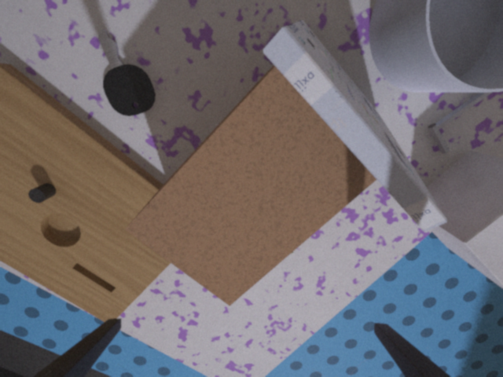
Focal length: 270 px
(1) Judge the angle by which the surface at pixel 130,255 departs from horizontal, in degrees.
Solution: 0°
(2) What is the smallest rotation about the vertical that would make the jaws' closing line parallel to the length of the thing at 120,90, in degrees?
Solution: 72°
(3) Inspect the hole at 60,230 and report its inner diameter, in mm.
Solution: 26 mm
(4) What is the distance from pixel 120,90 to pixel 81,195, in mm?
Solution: 71 mm
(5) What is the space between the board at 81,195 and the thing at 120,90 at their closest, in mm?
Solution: 20 mm
